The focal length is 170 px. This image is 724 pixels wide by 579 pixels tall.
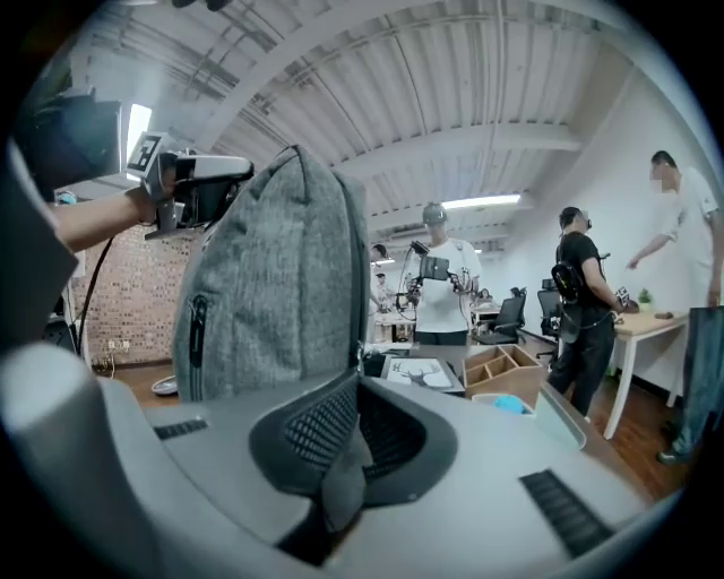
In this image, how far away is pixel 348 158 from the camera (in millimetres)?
2145

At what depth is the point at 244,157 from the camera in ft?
6.003

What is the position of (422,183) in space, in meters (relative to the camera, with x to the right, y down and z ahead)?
(1.122, -1.906, 2.711)

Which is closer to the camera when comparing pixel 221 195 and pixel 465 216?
pixel 221 195

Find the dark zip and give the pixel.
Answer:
(353, 317)

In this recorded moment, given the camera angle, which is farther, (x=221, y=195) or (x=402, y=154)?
(x=402, y=154)

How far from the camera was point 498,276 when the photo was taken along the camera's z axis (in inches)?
169.14

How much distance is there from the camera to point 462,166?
216.1 cm

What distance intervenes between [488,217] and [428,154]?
10.100 feet

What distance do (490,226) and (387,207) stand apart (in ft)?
10.309

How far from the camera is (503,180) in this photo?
2.258m

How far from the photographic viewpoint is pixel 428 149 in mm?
1670

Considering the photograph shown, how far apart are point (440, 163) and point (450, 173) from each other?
0.344 metres

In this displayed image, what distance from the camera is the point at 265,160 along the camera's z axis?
6.456ft

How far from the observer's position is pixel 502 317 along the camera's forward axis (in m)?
2.176

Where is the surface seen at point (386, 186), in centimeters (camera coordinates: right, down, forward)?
(47.2, -188.1, 282.8)

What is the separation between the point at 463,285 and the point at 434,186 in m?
2.842
